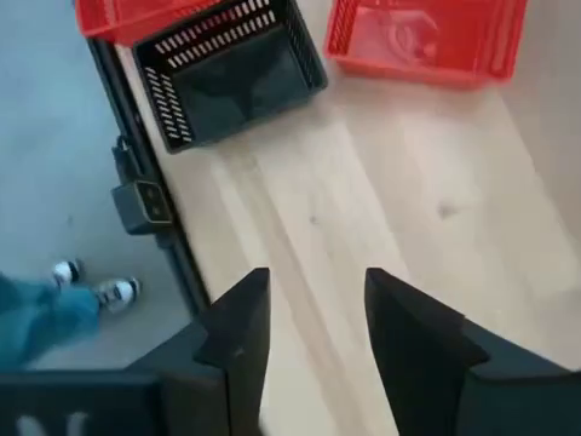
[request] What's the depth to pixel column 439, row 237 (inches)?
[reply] 14.4 inches.
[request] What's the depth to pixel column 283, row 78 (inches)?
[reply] 15.4 inches.
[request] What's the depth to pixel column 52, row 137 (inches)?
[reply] 52.2 inches.
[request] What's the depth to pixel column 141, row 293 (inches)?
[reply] 49.3 inches.
